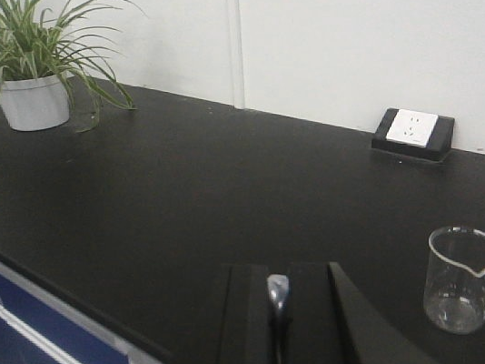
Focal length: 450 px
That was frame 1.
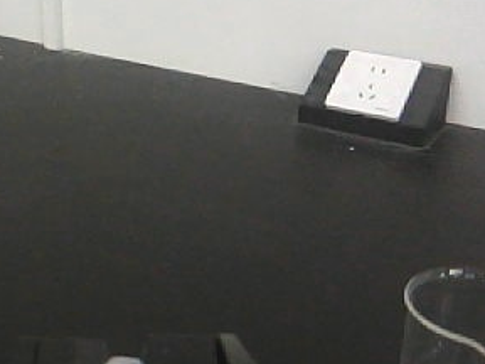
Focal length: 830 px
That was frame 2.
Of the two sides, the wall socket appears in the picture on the right.
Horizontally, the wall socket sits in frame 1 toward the right.
